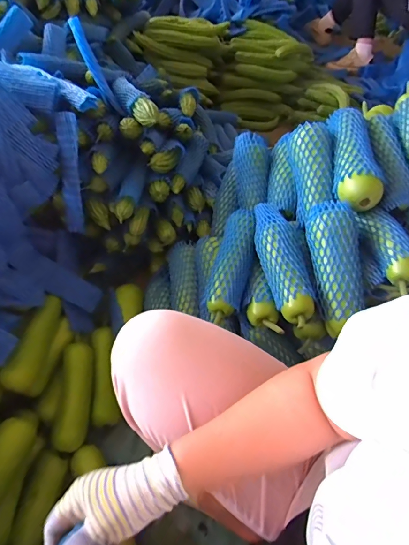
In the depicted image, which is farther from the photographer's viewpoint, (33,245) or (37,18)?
(37,18)

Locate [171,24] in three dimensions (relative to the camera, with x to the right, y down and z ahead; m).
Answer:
(-0.119, -0.894, 1.299)

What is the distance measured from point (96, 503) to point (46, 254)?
55.6cm

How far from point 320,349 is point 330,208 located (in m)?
0.266

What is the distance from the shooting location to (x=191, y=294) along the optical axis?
0.753 metres

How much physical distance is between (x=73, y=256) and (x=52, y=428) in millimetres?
368

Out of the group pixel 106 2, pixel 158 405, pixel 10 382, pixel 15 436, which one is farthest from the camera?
pixel 106 2

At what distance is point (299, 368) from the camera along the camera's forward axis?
38.4 cm

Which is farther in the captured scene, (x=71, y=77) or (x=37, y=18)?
(x=37, y=18)

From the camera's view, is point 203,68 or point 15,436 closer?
point 15,436

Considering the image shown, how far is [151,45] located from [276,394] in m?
1.265

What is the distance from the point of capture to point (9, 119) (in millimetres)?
641

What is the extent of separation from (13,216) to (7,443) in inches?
15.78

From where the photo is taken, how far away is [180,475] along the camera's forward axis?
34.1 cm

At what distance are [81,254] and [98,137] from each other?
0.267 meters

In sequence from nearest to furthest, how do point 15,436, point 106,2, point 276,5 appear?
point 15,436, point 106,2, point 276,5

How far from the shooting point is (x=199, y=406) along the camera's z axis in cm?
42.2

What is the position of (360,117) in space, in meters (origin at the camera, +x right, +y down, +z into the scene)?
(0.323, -0.321, 0.747)

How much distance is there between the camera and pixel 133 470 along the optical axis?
1.152 feet

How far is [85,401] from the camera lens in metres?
0.721

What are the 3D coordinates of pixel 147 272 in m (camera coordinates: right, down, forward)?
(-0.147, 0.001, 0.925)

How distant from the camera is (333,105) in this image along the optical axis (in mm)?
1352

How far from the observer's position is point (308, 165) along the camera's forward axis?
0.718m
